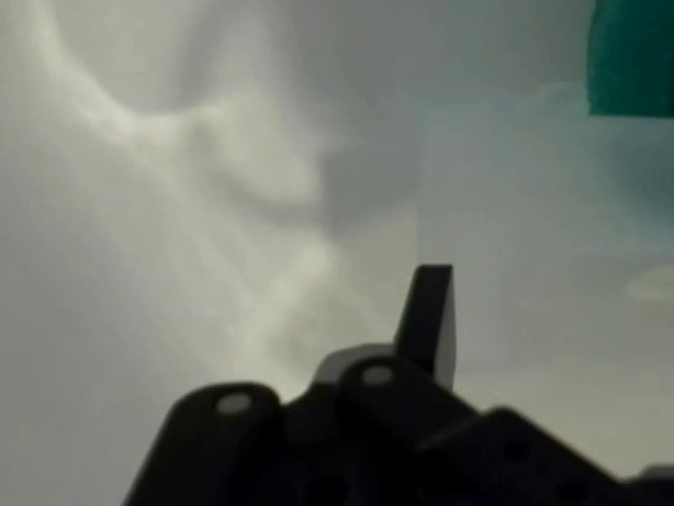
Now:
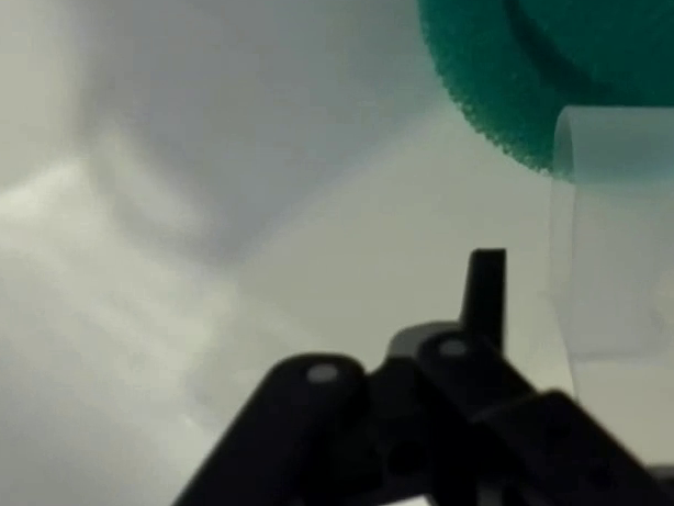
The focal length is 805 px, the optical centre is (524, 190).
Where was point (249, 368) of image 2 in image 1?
[320, 333]
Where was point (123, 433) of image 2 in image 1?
[188, 361]
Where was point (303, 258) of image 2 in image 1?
[401, 247]
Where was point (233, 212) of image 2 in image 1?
[351, 189]
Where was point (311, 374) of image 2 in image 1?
on the gripper
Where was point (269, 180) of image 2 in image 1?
[393, 169]
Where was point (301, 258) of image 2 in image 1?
[399, 246]
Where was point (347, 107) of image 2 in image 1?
[485, 121]
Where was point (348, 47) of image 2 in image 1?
[503, 68]
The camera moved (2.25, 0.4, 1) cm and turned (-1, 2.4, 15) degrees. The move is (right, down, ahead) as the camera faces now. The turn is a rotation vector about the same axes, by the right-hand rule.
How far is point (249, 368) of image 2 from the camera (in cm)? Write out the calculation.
In image 1: (320, 333)
Lens distortion: small
Without the rotation = (320, 333) rotated by (1, -2.4, -15) degrees = (328, 373)
Disparity in x = 328 - 249 = 79 px
Pixels from centre = 328 - 524 = -196 px
Depth = (focal length * move right - pixels from centre * move ahead) / disparity = (805 * 2.25 - (-196) * 1) / 79 = (1811.25 - (-196)) / 79 = 2007.25 / 79 = 25.4 cm
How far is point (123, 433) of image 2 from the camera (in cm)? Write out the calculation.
In image 1: (188, 361)
Lens distortion: small
Without the rotation = (188, 361) rotated by (1, -2.4, -15) degrees = (205, 436)
Disparity in x = 205 - 123 = 82 px
Pixels from centre = 205 - 524 = -319 px
Depth = (focal length * move right - pixels from centre * move ahead) / disparity = (805 * 2.25 - (-319) * 1) / 82 = (1811.25 - (-319)) / 82 = 2130.25 / 82 = 26.0 cm
